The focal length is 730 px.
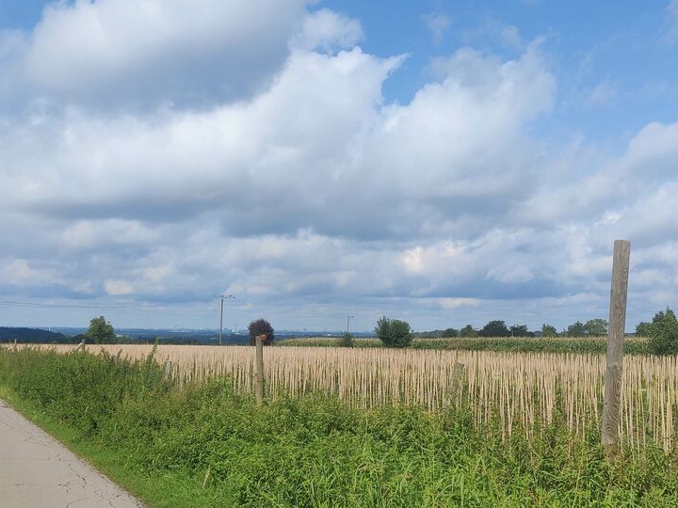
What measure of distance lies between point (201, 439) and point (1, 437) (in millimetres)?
5612

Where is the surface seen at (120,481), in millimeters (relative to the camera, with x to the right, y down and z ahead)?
(-3114, 3237, 10347)

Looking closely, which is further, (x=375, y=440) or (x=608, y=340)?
(x=375, y=440)

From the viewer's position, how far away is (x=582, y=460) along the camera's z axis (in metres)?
7.45

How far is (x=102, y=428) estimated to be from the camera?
46.6 feet

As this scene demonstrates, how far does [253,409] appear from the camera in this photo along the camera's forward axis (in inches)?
482

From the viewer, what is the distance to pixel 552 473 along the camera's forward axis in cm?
773

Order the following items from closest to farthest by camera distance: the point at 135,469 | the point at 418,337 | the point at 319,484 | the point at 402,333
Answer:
the point at 319,484 < the point at 135,469 < the point at 402,333 < the point at 418,337

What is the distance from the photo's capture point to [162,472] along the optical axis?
10.6 m

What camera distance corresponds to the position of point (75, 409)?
16272 millimetres

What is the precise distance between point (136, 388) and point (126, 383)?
56 cm

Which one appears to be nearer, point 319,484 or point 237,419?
point 319,484

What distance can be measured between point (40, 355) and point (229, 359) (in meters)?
7.08

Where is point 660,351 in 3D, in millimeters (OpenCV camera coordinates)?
(14231, 4321, 32100)

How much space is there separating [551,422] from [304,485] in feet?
16.0

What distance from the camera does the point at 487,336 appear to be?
73814mm

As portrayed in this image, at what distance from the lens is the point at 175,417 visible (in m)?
12.6

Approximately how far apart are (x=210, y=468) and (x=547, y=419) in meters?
5.26

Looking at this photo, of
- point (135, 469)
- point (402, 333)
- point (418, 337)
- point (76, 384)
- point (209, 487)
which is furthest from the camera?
point (418, 337)

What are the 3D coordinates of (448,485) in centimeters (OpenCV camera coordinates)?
(104, 221, 690)

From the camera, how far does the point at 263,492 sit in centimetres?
781

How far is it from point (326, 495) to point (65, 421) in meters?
11.1

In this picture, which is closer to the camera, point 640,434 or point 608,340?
point 608,340
